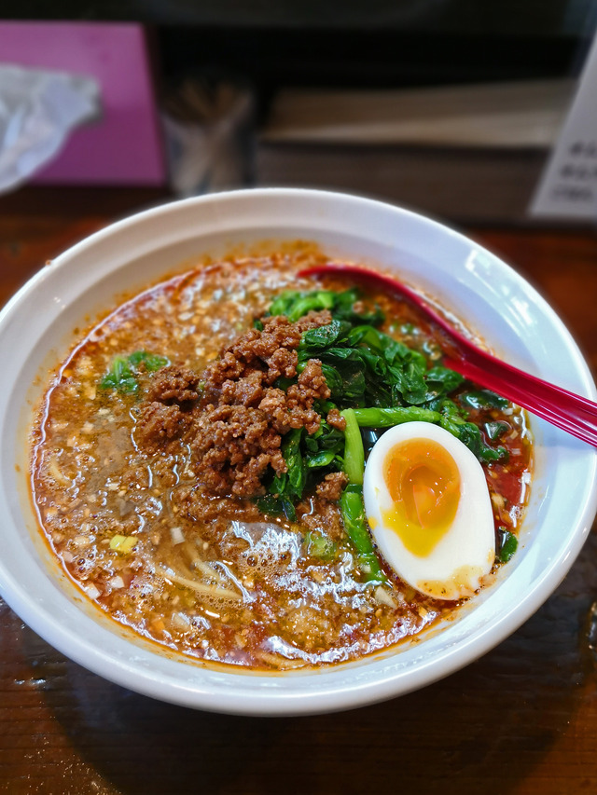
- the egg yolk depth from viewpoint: 9.7 inches.
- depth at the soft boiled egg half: 9.5 inches.
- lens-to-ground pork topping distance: 9.9 inches.
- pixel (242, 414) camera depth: 9.8 inches.
